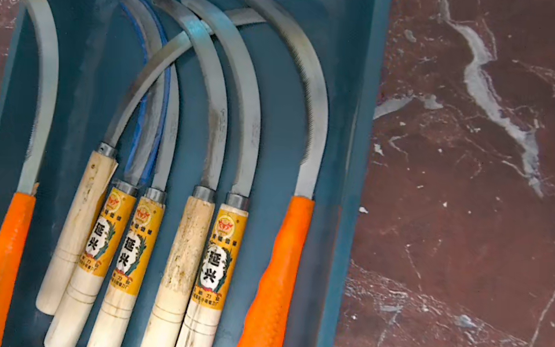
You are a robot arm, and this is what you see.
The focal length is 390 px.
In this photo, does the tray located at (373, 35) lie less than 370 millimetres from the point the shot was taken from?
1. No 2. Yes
2
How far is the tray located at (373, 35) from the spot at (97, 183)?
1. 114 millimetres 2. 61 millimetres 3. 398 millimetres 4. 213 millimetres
4
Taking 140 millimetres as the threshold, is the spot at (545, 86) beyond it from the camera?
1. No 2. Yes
2
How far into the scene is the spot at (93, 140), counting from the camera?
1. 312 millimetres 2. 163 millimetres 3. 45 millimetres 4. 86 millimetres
1
